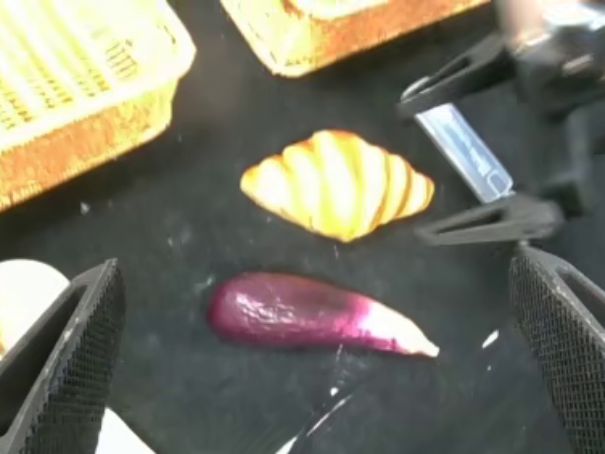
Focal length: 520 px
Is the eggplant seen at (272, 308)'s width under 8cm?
Yes.
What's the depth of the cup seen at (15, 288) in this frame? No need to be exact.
27cm.
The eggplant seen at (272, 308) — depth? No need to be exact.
32cm.
